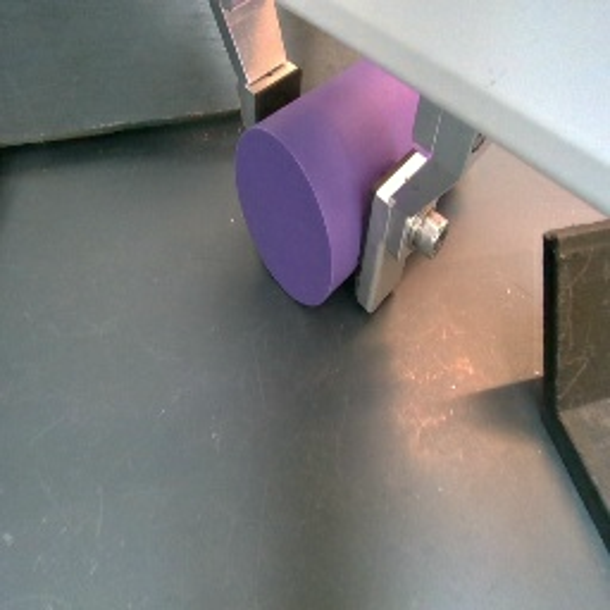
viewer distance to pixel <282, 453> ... 0.11 metres
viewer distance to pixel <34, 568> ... 0.10 metres
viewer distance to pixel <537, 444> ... 0.11 metres
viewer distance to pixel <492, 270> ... 0.15 metres
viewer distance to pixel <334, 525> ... 0.10 metres
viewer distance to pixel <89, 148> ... 0.20 metres
